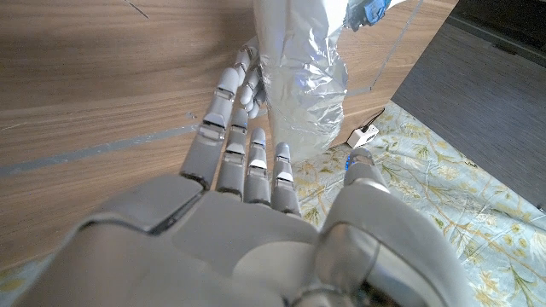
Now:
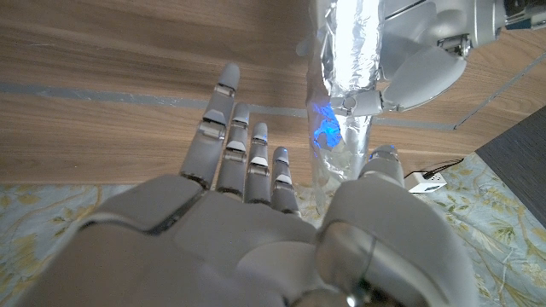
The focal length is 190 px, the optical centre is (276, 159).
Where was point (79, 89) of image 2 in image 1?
[56, 155]
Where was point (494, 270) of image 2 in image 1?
[420, 179]
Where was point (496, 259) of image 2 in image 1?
[421, 172]
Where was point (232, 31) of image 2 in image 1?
[188, 68]
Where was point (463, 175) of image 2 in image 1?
[388, 120]
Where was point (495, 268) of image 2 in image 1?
[421, 177]
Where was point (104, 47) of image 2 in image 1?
[77, 111]
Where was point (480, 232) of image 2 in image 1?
[409, 157]
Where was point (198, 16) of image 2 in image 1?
[158, 64]
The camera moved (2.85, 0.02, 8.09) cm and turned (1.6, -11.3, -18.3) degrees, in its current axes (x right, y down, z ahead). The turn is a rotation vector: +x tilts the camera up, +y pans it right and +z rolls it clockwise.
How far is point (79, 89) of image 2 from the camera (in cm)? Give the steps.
Same point in image 1: (56, 155)
Lens distortion: small
Corrected for the turn = (56, 155) rotated by (-1.6, 11.3, 18.3) degrees = (137, 109)
Shift in x = 137 - 79 = 58 px
Pixels from centre = 137 - 276 = -139 px
Depth = (focal length * move right - pixels from centre * move ahead) / shift = (190 * 2.85 - (-139) * 8.09) / 58 = (541.5 - (-1124.51)) / 58 = 1666.01 / 58 = 28.7 cm
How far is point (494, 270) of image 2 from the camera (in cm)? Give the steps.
Same point in image 1: (420, 179)
Lens distortion: small, but non-square pixels can throw off triangulation
Depth ≈ 51.5 cm
